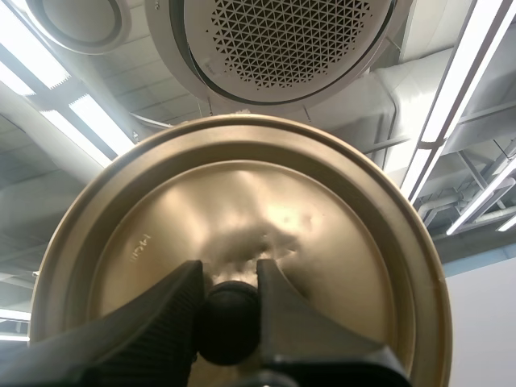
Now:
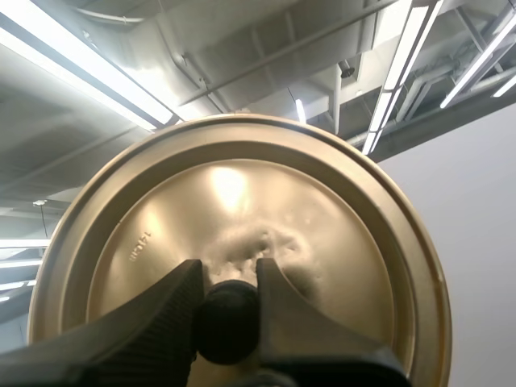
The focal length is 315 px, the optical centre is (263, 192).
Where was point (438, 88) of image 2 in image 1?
[443, 215]
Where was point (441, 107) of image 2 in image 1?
[447, 234]
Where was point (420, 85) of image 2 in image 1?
[426, 210]
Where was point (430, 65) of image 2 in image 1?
[435, 194]
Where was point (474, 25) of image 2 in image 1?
[474, 165]
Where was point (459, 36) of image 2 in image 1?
[462, 173]
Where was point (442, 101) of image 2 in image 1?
[448, 228]
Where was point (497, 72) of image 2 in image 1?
[500, 208]
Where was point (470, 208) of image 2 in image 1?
[467, 352]
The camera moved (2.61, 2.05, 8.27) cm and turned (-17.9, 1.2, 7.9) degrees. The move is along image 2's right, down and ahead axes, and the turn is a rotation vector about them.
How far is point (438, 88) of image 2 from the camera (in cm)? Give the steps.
Same point in image 1: (443, 215)
Lens distortion: small
Corrected for the turn = (443, 215) rotated by (17.9, -1.2, -7.9) degrees = (436, 90)
Parallax in x = 436 - 438 = -2 px, too small to triangulate
Depth ~ 396.3 cm
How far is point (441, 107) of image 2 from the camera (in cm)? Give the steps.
Same point in image 1: (447, 234)
Lens distortion: small
Corrected for the turn = (447, 234) rotated by (17.9, -1.2, -7.9) degrees = (439, 109)
Parallax in x = 439 - 441 = -2 px, too small to triangulate
Depth ~ 419.1 cm
